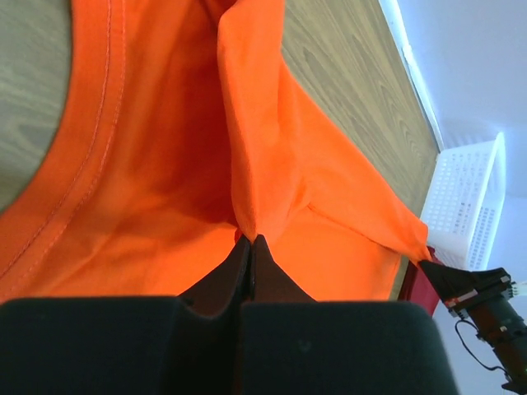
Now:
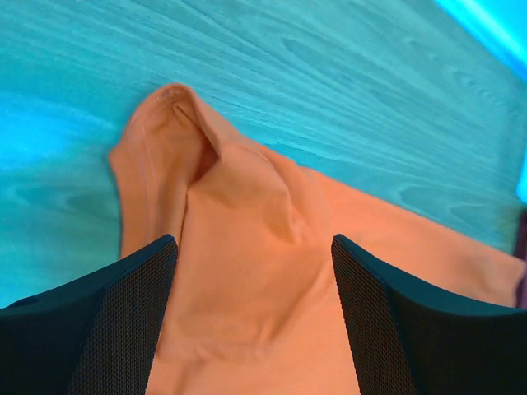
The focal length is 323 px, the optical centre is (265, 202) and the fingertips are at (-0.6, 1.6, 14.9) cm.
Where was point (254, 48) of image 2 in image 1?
[283, 48]
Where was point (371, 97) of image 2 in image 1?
[350, 123]
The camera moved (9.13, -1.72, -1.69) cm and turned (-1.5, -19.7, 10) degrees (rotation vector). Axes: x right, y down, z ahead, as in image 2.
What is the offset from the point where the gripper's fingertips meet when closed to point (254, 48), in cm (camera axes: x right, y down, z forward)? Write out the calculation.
Same point in image 1: (283, 48)
Lens distortion: small
With the camera's turn undone = (283, 48) rotated by (1.5, 19.7, -10) degrees = (370, 15)
Disparity in x = 370 − 254 = 116 px
Pixels from centre = 370 − 265 = 105 px
Depth = (focal length × move right − pixels from centre × move ahead) ÷ disparity = (323 × 9.13 − 105 × (-1.69)) ÷ 116 = (2948.99 − (-177.45)) ÷ 116 = 3126.44 ÷ 116 = 27.0 cm
Right of the camera = (x − centre x) × depth ÷ focal length = (254 − 265) × 27.0 ÷ 323 = -0.9 cm
Down from the camera = (y − centre y) × depth ÷ focal length = (48 − 202) × 27.0 ÷ 323 = -12.9 cm
Offset = (right, down, depth) − fingertips = (-0.9, -12.9, 27.0) − (-0.6, 1.6, 14.9) = (-0.3, -14.5, 12.1) cm
Is that point where the fingertips would close? no
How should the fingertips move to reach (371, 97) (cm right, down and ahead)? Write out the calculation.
Same point in image 1: (350, 123)
Lens distortion: small
With the camera's turn undone = (350, 123) rotated by (1.5, 19.7, -10) degrees = (467, 73)
Disparity in x = 467 − 371 = 96 px
Pixels from centre = 467 − 265 = 202 px
Depth = (focal length × move right − pixels from centre × move ahead) ÷ disparity = (323 × 9.13 − 202 × (-1.69)) ÷ 96 = (2948.99 − (-341.38)) ÷ 96 = 3290.37 ÷ 96 = 34.3 cm
Right of the camera = (x − centre x) × depth ÷ focal length = (371 − 265) × 34.3 ÷ 323 = 11.3 cm
Down from the camera = (y − centre y) × depth ÷ focal length = (97 − 202) × 34.3 ÷ 323 = -11.2 cm
Offset = (right, down, depth) − fingertips = (11.3, -11.2, 34.3) − (-0.6, 1.6, 14.9) = (11.9, -12.8, 19.4) cm
Is that point where the fingertips would close? no
